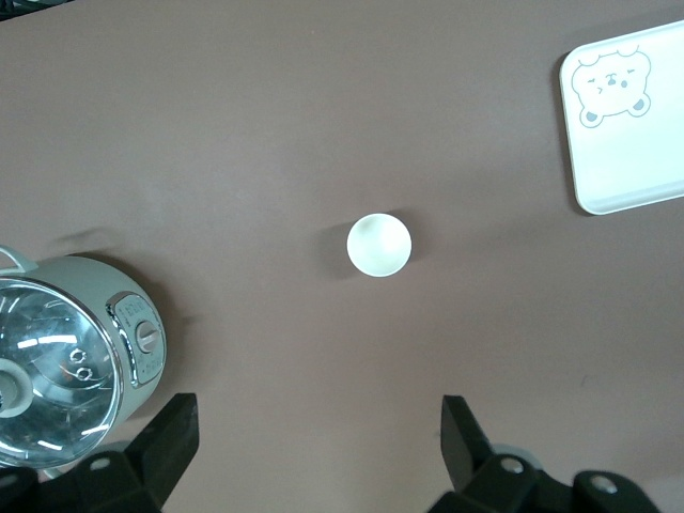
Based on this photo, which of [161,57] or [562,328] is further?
[562,328]

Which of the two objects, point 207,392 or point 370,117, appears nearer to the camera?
point 370,117

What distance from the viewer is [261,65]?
0.547 m

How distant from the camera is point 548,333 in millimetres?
603

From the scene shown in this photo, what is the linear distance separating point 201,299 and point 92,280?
0.466 feet

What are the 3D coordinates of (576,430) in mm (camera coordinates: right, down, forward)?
(354, 259, 628)

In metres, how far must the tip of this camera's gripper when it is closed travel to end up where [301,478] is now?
0.563

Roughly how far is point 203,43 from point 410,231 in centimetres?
37.4

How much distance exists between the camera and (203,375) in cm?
62.3

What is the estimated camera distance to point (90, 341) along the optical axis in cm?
52.1

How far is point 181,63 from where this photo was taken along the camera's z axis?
54.8 centimetres

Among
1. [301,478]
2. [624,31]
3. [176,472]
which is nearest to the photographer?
[176,472]

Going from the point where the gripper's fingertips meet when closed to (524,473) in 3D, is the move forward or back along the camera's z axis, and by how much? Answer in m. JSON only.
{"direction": "back", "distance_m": 0.063}

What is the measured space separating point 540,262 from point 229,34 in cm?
52.6

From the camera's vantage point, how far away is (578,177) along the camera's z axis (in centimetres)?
56.2

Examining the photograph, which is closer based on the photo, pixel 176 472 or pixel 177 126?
pixel 176 472

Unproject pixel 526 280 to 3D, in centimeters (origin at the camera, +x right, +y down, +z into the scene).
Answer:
(25.9, 2.8, 59.1)

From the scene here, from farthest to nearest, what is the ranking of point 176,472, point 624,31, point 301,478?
point 301,478 → point 624,31 → point 176,472

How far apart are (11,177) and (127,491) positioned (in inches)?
26.14

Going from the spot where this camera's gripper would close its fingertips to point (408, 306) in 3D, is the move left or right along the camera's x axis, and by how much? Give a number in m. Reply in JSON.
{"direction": "right", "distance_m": 0.102}

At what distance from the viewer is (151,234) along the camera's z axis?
1.927 ft

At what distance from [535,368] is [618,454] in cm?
19.8

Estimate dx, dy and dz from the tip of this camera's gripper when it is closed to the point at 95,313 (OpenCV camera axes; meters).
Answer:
(-0.281, -0.001, 0.315)

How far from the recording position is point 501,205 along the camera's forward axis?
1.882 ft

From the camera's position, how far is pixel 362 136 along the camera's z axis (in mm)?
560

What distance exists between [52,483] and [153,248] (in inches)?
20.86

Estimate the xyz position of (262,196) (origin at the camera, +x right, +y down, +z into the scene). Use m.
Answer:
(-0.115, -0.090, 0.576)
